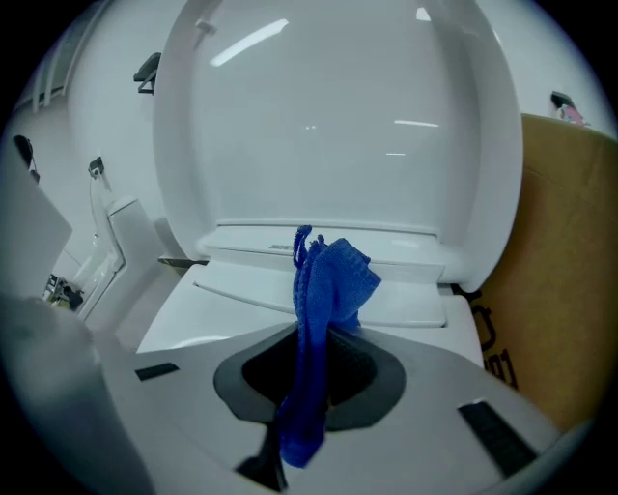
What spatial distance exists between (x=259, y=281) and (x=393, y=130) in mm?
213

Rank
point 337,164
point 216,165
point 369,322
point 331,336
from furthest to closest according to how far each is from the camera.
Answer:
1. point 216,165
2. point 337,164
3. point 369,322
4. point 331,336

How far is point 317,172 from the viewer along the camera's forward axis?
5.71 inches

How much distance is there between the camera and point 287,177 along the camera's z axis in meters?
0.15

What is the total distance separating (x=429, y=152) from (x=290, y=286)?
0.652ft

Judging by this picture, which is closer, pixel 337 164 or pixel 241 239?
pixel 337 164

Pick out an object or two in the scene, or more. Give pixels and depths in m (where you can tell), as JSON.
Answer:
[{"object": "blue cloth", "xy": [323, 289]}, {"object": "lid", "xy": [328, 127], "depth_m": 0.120}]

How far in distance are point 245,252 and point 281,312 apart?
86 mm

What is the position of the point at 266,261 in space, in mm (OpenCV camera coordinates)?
(-53, 15, 167)

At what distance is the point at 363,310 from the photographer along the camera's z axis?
4.83 inches

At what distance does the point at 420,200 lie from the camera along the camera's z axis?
0.13 m

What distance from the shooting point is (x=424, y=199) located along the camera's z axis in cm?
12.7

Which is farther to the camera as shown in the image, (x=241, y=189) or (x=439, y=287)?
(x=241, y=189)

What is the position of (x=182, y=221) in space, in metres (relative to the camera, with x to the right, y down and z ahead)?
(-0.203, -0.043, 0.183)

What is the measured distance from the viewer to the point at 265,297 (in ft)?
0.48

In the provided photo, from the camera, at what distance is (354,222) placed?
0.16 metres

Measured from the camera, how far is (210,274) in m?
0.18
